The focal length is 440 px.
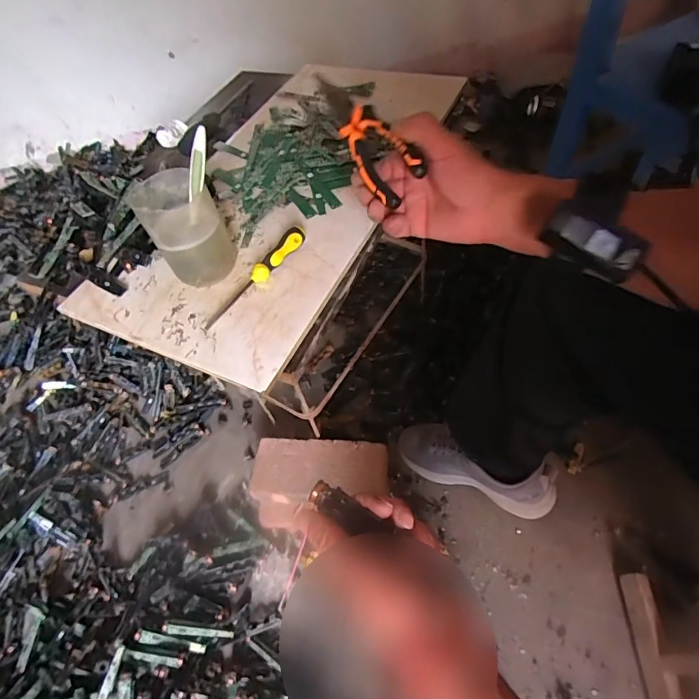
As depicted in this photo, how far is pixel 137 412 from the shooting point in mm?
909

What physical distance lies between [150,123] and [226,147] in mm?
815

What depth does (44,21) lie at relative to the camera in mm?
1021

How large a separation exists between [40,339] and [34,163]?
0.617m

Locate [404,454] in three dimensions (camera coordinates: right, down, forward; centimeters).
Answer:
(9.6, 18.5, 77.8)

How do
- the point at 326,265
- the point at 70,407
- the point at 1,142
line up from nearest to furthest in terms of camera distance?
the point at 326,265
the point at 70,407
the point at 1,142

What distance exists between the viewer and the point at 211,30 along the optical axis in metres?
1.132

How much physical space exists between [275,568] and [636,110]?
87.5 centimetres

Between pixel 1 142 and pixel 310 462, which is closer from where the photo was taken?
pixel 310 462

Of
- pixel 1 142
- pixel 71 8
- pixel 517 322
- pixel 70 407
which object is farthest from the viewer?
pixel 1 142

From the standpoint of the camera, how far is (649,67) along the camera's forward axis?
1.980 ft

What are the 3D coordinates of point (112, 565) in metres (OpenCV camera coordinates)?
(-0.409, 0.373, 0.763)

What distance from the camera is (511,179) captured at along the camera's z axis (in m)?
0.357

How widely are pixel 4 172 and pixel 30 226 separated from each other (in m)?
0.218

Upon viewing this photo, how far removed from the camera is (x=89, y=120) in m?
1.225

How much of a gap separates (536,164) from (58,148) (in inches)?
52.74

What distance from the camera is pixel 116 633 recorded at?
667 mm

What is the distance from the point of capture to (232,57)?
1.195 metres

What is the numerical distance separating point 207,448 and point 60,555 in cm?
29.2

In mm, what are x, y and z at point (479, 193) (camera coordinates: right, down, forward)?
(105, -126, 360)

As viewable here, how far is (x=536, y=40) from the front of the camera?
1.110 metres

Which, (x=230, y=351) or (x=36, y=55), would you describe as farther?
(x=36, y=55)

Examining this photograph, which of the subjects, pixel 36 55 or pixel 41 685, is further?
pixel 36 55
